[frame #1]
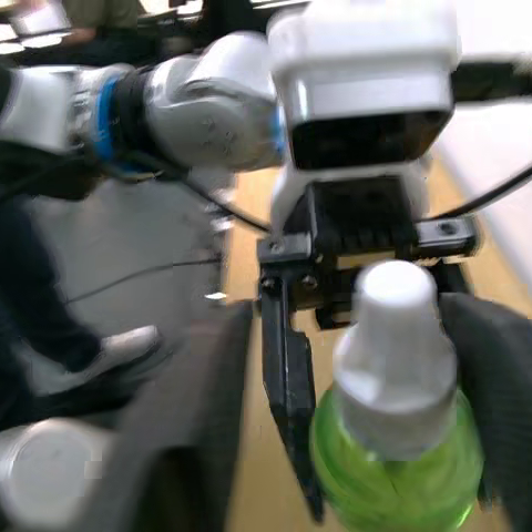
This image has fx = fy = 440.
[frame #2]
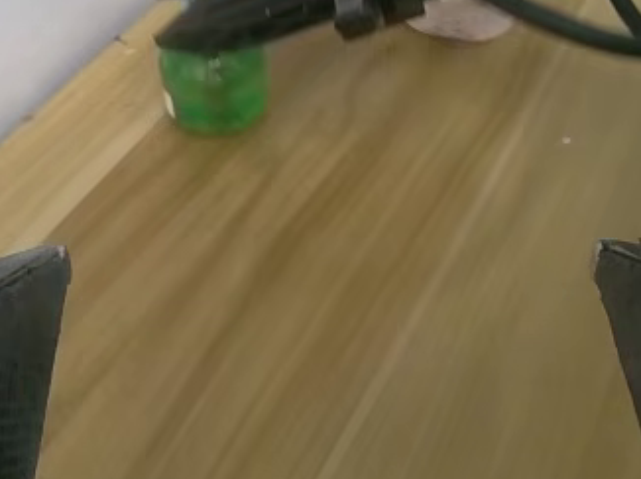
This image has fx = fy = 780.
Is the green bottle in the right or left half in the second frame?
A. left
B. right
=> A
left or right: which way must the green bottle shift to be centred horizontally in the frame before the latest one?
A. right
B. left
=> B
